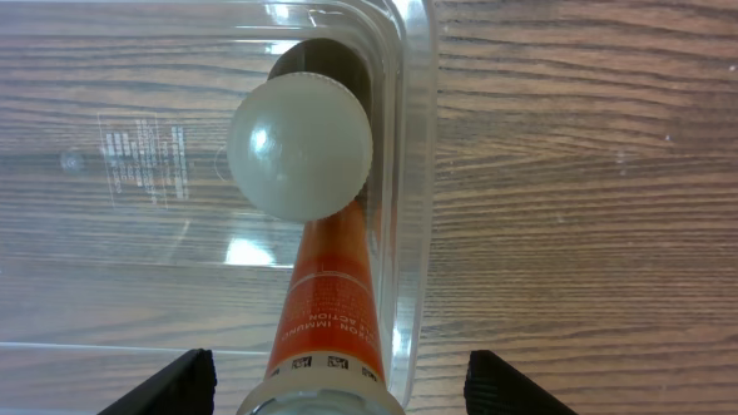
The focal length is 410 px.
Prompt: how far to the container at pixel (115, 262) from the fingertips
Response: 18 centimetres

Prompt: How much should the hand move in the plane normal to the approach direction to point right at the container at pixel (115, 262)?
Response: 12 centimetres left / 4 centimetres down

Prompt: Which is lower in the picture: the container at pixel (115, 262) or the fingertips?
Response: the fingertips

